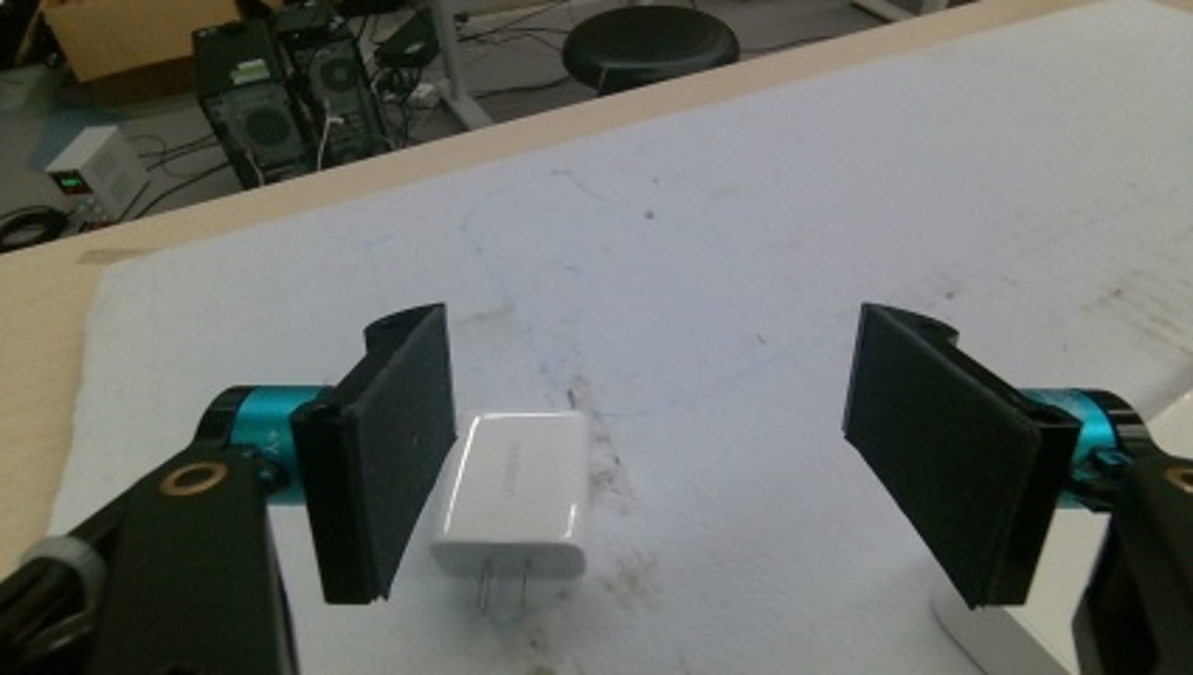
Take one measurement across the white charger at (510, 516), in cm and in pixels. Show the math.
True span ≈ 5.2 cm
Edges: (510, 414), (510, 577)
Span in the image = 577 - 414 = 163 px
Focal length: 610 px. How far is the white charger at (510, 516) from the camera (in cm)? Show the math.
Depth = focal length · true span / span in the image = 610 · 5.2 / 163 = 19.5 cm
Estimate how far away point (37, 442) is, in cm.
24.7
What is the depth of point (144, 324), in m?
0.287
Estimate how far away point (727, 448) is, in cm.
23.0
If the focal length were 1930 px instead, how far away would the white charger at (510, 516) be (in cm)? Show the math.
Depth = focal length · true span / span in the image = 1930 · 5.2 / 163 = 61.6 cm
